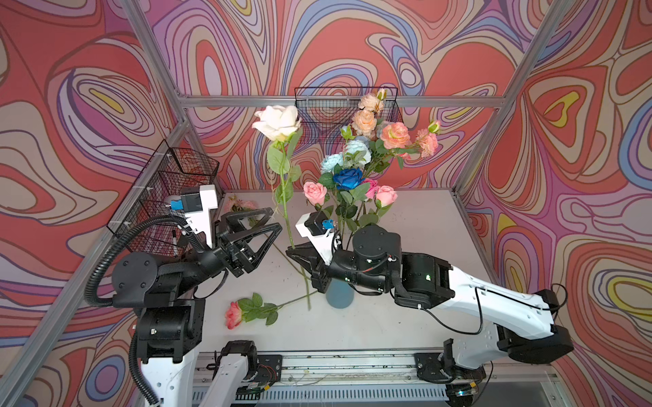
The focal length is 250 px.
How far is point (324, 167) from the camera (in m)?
0.640
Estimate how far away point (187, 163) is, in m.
0.986
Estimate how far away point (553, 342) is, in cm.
38.9
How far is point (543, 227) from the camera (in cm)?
77.8
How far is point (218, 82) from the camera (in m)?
0.882
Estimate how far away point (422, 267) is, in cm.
40.1
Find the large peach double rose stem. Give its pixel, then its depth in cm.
(395, 140), 67.1 cm
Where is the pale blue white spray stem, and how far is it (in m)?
(355, 152), 0.636 m
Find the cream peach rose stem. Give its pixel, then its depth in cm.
(364, 120), 72.3 cm
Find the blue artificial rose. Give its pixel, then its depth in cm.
(351, 185), 58.8 cm
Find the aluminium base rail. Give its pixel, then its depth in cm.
(310, 379), 73.3 cm
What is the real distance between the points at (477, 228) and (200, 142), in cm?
127.8
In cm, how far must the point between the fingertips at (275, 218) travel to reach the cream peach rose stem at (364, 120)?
44.9
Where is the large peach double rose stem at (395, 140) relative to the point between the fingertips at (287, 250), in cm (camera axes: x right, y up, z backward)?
26.4, 27.4, -16.4
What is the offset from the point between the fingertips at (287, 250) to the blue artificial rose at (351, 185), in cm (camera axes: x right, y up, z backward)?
13.8, 14.1, -8.2
